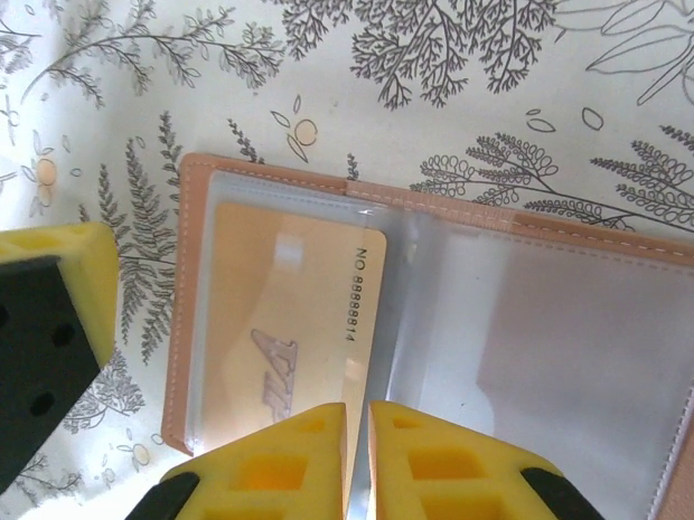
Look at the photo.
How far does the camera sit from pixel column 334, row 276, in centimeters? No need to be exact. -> Approximately 12 centimeters.
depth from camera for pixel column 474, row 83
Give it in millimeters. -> Pixel column 474, row 83 sits about 103 millimeters away.
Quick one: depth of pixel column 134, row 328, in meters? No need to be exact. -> About 0.17 meters.
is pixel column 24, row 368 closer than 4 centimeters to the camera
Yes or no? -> No.
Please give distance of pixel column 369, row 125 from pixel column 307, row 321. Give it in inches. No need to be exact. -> Roughly 2 inches.
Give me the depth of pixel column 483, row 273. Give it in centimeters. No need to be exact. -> That's 11 centimeters.
